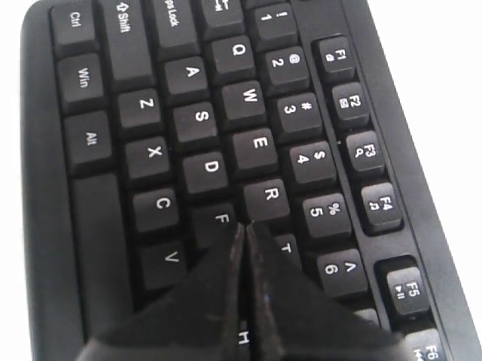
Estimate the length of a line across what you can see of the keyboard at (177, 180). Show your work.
True span ≈ 14.5 cm
Edges: (23, 180), (425, 180)
Apparent span = 425 - 23 = 402 px
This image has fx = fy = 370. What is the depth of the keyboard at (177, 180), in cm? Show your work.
Depth = focal length · true span / apparent span = 370 · 14.5 / 402 = 13.3 cm
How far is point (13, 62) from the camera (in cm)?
16.1
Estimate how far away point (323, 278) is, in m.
0.123
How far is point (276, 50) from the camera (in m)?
0.142
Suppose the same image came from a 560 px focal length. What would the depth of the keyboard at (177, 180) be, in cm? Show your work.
Depth = focal length · true span / apparent span = 560 · 14.5 / 402 = 20.2 cm
